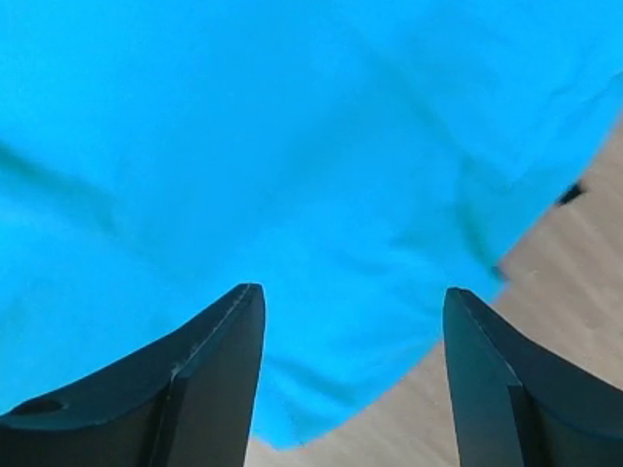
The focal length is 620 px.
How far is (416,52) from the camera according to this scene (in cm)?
30.6

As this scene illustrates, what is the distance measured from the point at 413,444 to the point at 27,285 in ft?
0.714

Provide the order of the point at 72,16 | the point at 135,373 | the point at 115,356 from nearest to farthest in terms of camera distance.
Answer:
the point at 135,373
the point at 72,16
the point at 115,356

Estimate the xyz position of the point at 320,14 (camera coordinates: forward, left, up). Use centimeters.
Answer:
(30.4, -0.5, 10.9)

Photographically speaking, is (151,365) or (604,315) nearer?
(151,365)

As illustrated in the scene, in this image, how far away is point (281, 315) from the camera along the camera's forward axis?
32.2cm

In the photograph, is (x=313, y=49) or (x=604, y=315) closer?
(x=313, y=49)

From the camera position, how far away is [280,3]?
0.302 m

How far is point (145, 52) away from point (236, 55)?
0.141 feet

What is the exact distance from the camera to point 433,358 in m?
0.331

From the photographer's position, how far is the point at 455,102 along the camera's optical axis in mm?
310

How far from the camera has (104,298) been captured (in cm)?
31.6

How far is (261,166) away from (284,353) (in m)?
0.098

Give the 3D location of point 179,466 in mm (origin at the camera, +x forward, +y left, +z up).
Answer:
(85, 18, -32)

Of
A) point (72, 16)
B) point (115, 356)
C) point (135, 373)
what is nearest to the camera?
point (135, 373)

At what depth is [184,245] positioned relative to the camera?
1.033 feet

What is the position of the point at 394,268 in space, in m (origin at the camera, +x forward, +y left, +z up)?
(0.321, -0.044, -0.018)

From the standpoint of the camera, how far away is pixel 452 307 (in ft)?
0.453

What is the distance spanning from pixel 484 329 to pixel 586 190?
0.247 meters

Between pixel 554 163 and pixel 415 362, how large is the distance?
0.129 m

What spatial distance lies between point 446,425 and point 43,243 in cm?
23.1

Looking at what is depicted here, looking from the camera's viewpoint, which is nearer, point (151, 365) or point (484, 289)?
point (151, 365)

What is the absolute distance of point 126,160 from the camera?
30.8 cm
